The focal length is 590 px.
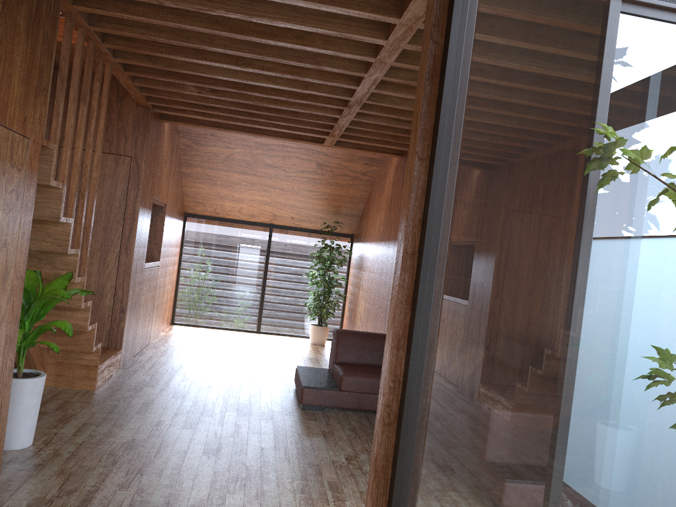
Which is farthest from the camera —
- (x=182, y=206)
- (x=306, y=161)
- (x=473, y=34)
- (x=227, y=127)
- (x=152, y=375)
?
(x=182, y=206)

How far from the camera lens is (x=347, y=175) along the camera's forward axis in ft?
23.9

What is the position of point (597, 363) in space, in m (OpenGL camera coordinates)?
(0.42, -0.18, -0.98)

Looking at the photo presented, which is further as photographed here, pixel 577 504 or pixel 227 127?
pixel 227 127

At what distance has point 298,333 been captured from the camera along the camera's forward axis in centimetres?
836

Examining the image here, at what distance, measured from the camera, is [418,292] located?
200 cm

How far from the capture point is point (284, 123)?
5.05m

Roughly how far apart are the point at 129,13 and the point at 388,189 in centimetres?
381

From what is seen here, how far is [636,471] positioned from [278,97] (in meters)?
3.78

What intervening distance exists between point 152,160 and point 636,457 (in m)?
5.22

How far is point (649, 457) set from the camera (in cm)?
83

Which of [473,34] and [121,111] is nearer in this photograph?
[473,34]

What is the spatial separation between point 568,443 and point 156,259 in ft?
19.8

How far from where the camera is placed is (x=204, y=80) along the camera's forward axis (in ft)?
13.5

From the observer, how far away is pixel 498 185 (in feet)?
4.89

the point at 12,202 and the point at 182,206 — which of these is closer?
the point at 12,202

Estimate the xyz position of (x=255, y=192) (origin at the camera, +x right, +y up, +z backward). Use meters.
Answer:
(-1.20, 0.84, -7.63)

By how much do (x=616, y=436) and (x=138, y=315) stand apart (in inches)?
211

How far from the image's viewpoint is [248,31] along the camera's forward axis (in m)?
3.07

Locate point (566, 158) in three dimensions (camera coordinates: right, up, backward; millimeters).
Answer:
(436, 195, -1166)

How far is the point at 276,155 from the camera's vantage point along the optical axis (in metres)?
7.00

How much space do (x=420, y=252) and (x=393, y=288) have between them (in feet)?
0.60

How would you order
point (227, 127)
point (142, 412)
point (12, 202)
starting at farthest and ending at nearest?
point (227, 127) > point (142, 412) > point (12, 202)
